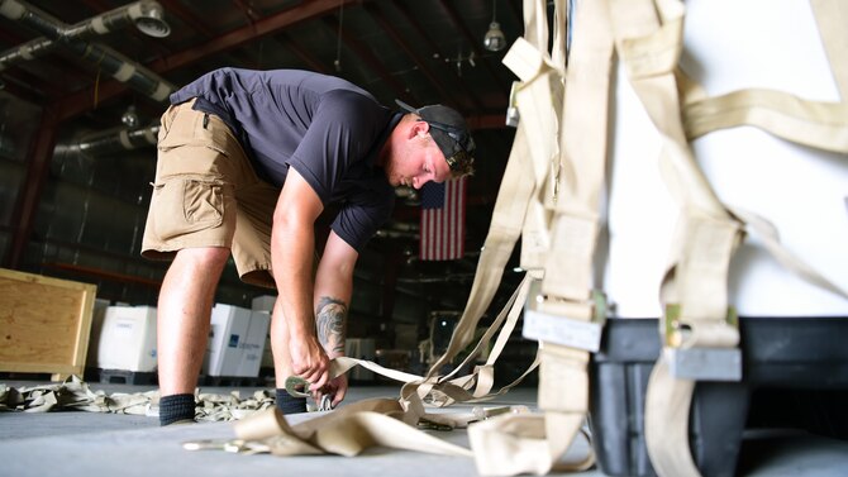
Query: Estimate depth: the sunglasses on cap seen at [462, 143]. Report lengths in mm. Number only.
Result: 2218
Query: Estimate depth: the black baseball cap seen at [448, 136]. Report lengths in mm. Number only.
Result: 2203
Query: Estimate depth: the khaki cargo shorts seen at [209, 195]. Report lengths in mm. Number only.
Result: 2026
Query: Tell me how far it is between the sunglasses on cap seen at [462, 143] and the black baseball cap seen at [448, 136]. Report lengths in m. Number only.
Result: 0.046
